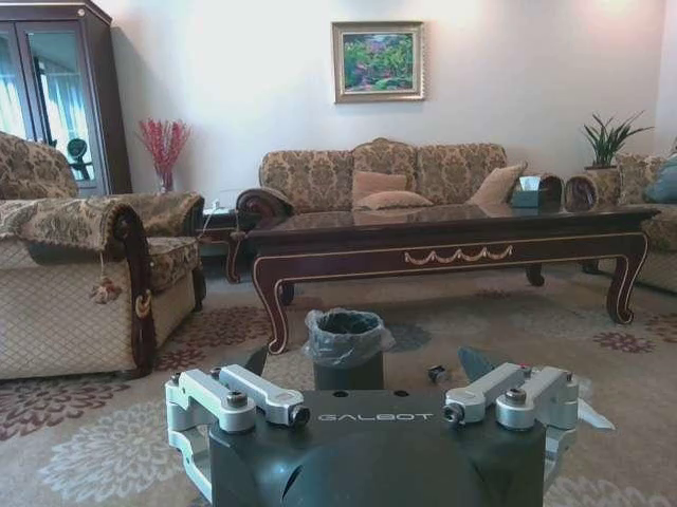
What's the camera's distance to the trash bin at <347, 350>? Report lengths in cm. Somewhere near 116.5 cm.
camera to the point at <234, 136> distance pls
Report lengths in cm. I'd estimate 360.0 cm.
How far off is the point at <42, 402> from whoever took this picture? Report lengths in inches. It's about 54.9 in away.
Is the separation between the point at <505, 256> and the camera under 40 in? no
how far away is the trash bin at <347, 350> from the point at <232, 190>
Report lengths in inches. ~109.9 in
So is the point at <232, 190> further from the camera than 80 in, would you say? yes
